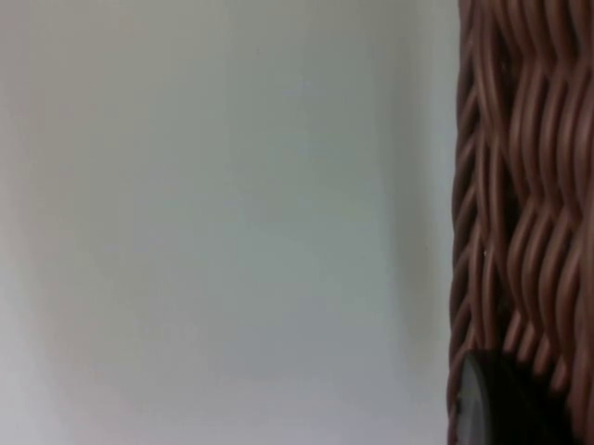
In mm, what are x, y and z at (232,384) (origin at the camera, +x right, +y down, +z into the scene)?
(-38, 84, 317)

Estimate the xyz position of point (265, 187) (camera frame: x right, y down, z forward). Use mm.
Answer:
(-19, -25, 314)

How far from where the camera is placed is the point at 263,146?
1.021 ft

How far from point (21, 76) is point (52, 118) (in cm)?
2.3

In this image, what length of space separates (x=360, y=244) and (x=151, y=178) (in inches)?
4.93

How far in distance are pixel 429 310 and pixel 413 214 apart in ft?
0.202

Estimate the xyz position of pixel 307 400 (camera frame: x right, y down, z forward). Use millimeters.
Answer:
(4, 98, 334)

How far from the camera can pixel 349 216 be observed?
1.093 feet

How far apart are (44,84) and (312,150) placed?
13.9 cm

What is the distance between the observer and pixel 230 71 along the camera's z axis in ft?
0.991

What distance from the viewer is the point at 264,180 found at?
1.028 ft

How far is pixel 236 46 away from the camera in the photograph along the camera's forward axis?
0.990 feet

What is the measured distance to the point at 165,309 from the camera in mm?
301

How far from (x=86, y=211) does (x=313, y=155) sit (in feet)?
0.407

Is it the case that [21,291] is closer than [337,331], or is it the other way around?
[21,291]

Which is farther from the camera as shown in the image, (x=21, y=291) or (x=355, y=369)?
(x=355, y=369)

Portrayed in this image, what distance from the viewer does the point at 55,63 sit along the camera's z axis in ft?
0.898

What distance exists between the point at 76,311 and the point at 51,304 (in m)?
0.012

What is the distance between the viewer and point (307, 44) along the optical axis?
0.315 m

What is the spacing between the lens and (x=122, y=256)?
0.291m
